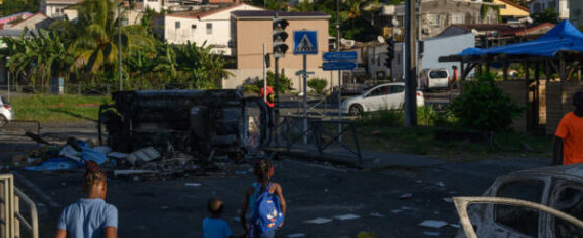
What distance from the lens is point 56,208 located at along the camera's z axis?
12265 mm

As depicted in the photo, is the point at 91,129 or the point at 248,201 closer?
the point at 248,201

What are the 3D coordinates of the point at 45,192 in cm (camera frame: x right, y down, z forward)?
(-458, 136, 1409)

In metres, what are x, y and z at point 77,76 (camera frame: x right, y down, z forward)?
(-14.31, -2.84, 50.65)

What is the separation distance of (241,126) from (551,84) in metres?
8.27

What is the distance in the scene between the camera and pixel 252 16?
58.9 metres

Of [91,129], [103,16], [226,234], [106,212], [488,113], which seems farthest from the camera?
[103,16]

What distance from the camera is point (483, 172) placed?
15694 mm

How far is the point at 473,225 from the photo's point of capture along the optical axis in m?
6.86

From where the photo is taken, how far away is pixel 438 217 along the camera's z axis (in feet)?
36.6

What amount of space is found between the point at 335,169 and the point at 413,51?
7.42 meters

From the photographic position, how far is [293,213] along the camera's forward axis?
1162 cm

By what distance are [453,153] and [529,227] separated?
41.6 ft

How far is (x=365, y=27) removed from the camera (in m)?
79.5

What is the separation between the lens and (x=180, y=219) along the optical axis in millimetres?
11343

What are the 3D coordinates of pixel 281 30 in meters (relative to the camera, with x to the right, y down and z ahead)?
(-0.28, -2.35, 20.37)

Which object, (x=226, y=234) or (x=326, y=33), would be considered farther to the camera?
(x=326, y=33)

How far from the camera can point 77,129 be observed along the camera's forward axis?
28.8 m

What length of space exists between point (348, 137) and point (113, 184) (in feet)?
30.9

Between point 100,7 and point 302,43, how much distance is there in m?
32.9

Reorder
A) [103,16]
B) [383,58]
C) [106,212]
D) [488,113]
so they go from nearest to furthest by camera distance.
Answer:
[106,212] → [488,113] → [103,16] → [383,58]

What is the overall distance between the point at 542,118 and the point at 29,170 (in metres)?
14.5

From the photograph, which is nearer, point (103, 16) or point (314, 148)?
point (314, 148)
